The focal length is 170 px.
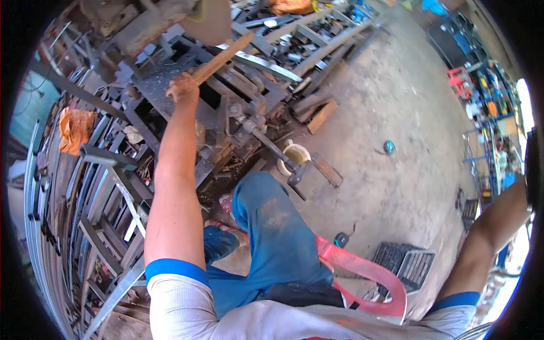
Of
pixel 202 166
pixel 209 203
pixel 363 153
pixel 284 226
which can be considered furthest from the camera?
pixel 363 153

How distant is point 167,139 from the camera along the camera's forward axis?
0.27m

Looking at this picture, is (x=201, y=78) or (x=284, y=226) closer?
(x=284, y=226)

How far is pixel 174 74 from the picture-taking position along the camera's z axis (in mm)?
497

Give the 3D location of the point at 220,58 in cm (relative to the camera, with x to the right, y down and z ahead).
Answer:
(-18.0, -38.3, 48.1)

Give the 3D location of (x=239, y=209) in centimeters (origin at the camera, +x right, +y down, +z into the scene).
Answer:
(-9.5, 10.8, 47.5)

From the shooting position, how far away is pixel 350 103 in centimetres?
100.3

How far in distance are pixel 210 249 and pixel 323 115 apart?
0.91 meters

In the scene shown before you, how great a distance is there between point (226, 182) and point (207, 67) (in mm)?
569

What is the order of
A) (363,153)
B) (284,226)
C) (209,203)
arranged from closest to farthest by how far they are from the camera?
(284,226) → (209,203) → (363,153)

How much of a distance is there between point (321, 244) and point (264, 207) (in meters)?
0.22

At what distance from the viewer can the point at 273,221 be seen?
1.334 ft

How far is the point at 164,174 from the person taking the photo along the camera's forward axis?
0.22m

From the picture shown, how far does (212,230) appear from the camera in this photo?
0.75 m

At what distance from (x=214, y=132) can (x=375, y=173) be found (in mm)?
975

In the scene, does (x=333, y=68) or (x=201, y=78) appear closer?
(x=201, y=78)

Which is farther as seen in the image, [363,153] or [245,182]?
[363,153]

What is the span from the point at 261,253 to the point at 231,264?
22.02 inches

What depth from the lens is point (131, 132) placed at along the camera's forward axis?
2.347ft

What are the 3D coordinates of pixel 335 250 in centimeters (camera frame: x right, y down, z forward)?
(17.1, 22.0, 42.9)

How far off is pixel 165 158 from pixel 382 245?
1.28m

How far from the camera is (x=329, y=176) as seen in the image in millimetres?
946

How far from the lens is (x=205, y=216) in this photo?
2.756 feet
